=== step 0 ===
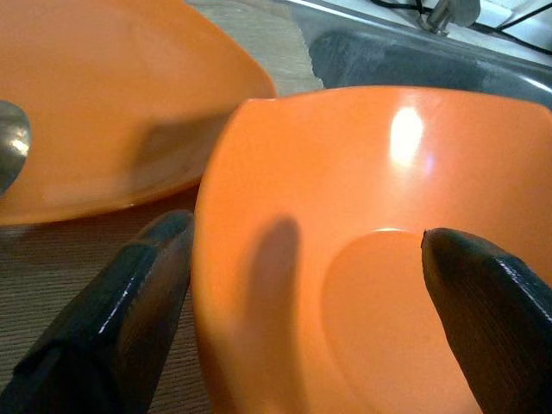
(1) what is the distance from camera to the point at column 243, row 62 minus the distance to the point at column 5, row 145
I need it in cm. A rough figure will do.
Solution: Around 10 centimeters deeper.
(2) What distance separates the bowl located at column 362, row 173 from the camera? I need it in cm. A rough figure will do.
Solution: Depth: 17 centimeters.
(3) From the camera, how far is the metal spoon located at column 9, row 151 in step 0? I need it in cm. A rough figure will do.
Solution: About 14 centimeters.
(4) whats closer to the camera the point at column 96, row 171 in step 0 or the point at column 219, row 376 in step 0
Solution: The point at column 219, row 376 in step 0 is closer to the camera.
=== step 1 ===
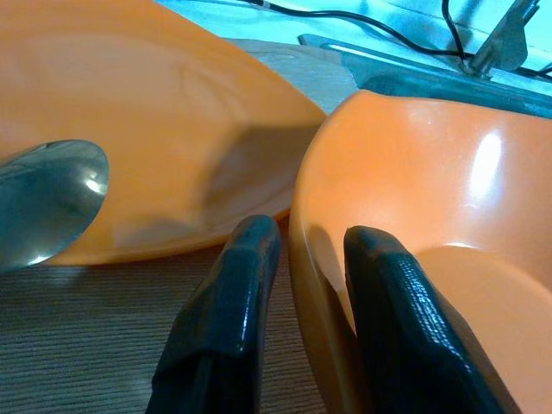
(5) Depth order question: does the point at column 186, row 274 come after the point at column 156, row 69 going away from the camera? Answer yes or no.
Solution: No.
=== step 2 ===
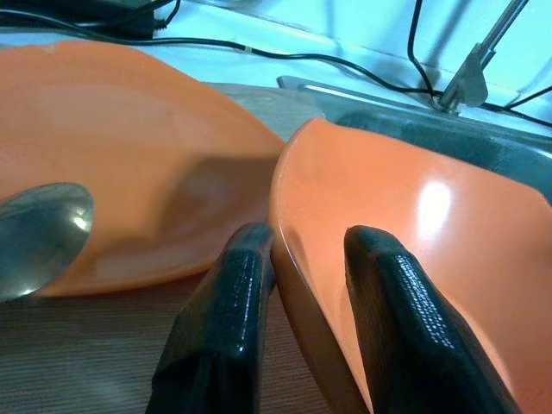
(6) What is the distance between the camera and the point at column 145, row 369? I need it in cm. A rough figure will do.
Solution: About 13 centimeters from the camera.
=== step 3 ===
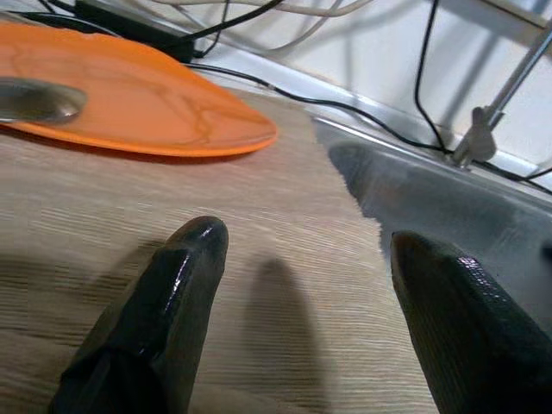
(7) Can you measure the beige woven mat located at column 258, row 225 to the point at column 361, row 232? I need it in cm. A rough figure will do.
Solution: Roughly 6 centimeters in a straight line.
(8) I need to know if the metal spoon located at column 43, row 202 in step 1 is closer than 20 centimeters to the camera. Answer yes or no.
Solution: Yes.
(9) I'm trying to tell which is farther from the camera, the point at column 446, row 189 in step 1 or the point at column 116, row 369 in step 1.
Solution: the point at column 446, row 189 in step 1
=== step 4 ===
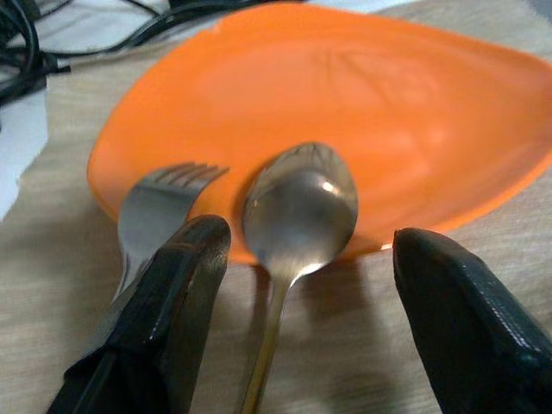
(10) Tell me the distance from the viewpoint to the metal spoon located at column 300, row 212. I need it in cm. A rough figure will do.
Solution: Its depth is about 12 centimeters.
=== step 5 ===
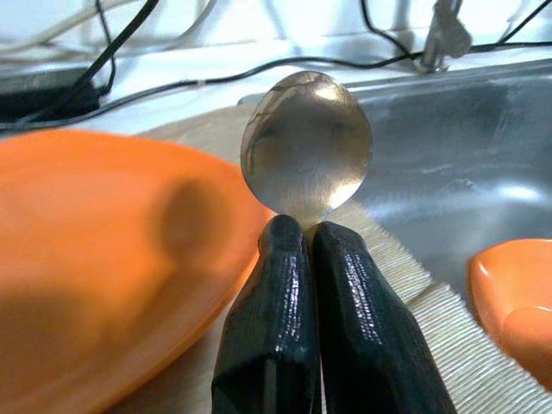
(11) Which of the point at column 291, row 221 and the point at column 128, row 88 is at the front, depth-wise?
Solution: The point at column 291, row 221 sits closer.
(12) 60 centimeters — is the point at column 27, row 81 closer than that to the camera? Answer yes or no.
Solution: Yes.
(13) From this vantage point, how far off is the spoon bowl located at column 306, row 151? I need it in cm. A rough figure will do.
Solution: Somewhere near 11 centimeters.
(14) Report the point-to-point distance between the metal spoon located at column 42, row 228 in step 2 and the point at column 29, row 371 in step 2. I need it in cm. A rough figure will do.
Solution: Looks like 6 centimeters.
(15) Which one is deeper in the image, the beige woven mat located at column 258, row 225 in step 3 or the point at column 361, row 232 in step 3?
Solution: The more distant is the point at column 361, row 232 in step 3.
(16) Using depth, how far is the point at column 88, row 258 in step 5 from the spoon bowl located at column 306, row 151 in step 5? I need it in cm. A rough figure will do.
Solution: Around 14 centimeters.
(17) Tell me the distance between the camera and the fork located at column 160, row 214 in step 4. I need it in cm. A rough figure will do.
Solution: 13 centimeters from the camera.
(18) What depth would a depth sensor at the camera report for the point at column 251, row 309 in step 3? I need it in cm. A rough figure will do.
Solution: Approximately 12 centimeters.
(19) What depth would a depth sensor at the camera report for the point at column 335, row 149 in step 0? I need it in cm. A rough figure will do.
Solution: 16 centimeters, roughly.
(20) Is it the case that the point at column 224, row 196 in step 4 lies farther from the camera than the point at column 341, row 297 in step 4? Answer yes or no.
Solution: Yes.
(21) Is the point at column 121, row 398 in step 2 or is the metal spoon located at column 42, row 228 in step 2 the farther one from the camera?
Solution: The metal spoon located at column 42, row 228 in step 2, I'd say.
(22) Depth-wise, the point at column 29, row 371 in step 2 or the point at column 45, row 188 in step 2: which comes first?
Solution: The point at column 29, row 371 in step 2 is closer.
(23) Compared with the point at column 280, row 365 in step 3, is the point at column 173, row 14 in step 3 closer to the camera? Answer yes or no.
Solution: No.
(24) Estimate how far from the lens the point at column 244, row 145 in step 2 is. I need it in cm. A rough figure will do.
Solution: About 26 centimeters.
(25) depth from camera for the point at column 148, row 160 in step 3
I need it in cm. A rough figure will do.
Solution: 19 centimeters.
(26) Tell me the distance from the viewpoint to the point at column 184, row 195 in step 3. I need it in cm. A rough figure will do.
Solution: The point at column 184, row 195 in step 3 sits about 17 centimeters away.
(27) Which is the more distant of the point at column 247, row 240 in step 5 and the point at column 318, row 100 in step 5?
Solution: I think the point at column 247, row 240 in step 5.
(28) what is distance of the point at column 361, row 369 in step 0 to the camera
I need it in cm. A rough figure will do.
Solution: 13 centimeters.
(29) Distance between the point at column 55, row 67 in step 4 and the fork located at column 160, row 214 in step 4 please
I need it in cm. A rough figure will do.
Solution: Somewhere around 21 centimeters.
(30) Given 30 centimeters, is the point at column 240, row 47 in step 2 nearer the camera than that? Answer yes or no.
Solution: No.
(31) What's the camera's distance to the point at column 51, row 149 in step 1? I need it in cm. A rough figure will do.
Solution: Roughly 15 centimeters.
